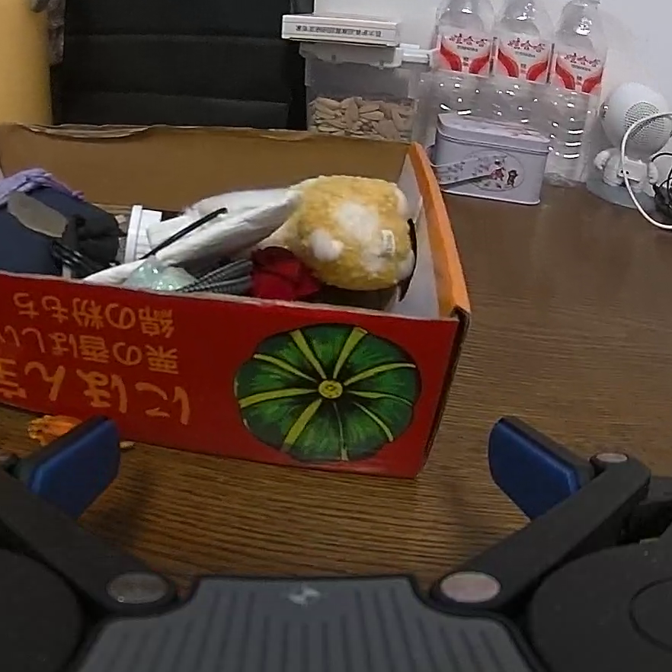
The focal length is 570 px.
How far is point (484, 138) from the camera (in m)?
0.48
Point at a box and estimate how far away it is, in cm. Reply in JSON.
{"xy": [171, 369], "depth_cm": 18.2}
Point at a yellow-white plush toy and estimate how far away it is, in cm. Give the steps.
Location: (349, 228)
Opposite edges: (344, 176), (344, 288)
Apparent size = 288 − 176 = 112 px
True size ≈ 5.3 cm
Depth = focal length × true size / apparent size = 570 × 5.3 / 112 = 27.0 cm
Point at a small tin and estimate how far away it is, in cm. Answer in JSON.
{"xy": [484, 158], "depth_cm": 48.6}
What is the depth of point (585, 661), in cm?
4.1
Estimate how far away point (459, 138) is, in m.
0.49
